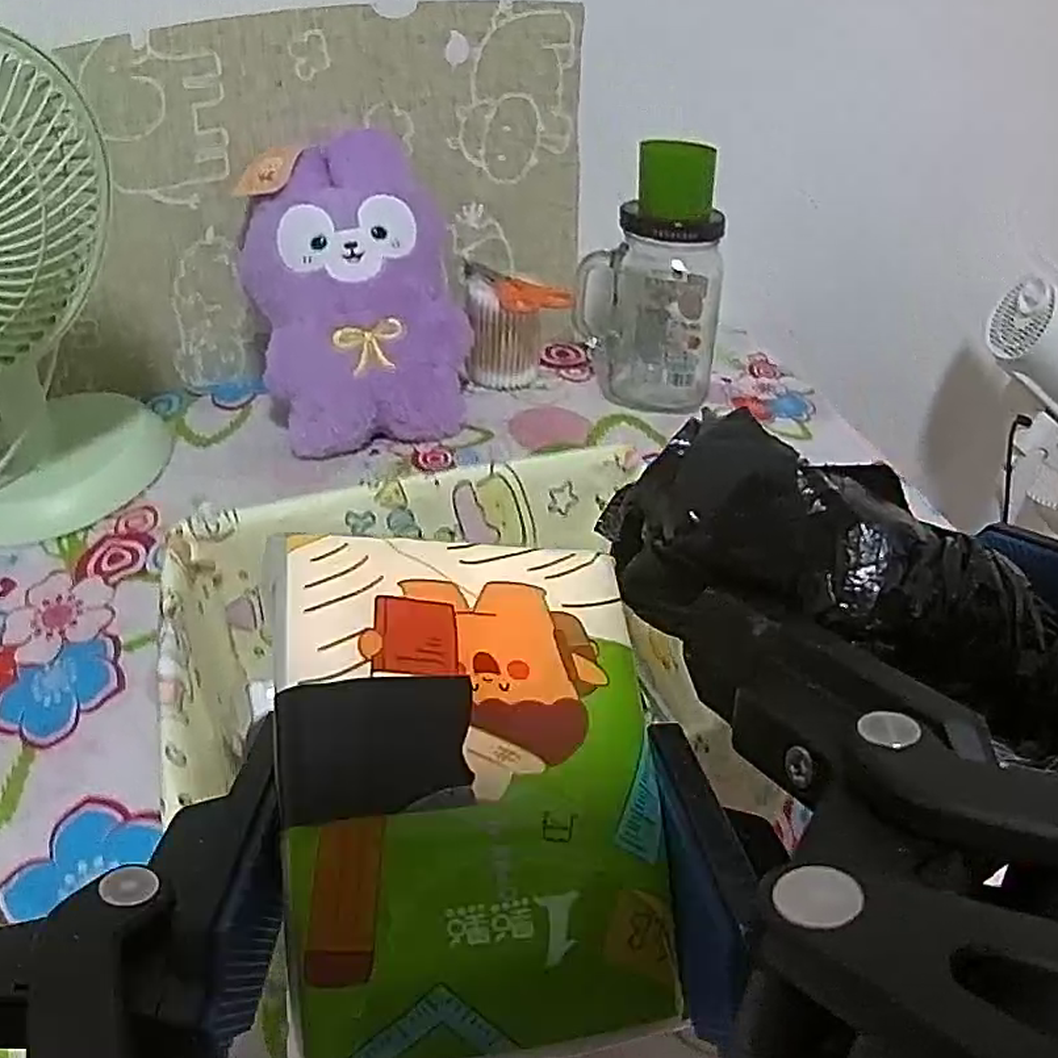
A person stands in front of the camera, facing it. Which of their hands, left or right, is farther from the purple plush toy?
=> left
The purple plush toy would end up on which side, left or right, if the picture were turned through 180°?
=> right
